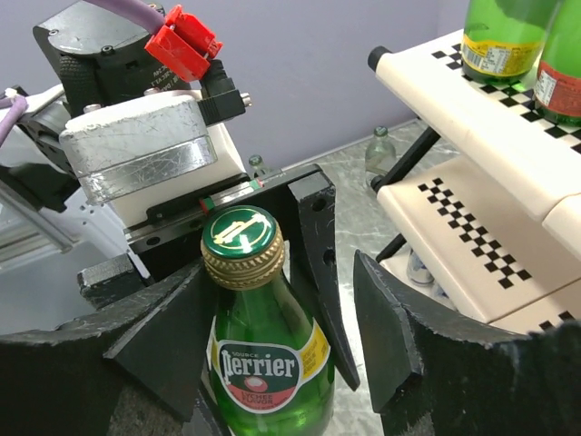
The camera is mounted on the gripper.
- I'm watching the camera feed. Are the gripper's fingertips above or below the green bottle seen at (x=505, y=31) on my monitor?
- Below
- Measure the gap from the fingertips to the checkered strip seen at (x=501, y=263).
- 378 mm
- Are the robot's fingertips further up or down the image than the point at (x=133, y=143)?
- Down
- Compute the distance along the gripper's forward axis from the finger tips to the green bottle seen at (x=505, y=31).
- 215 mm
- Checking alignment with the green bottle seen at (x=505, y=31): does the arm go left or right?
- Right
